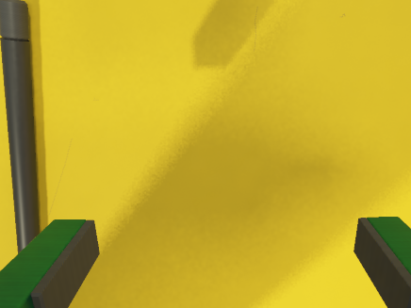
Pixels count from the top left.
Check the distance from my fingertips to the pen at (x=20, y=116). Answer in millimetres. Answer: 101 millimetres.
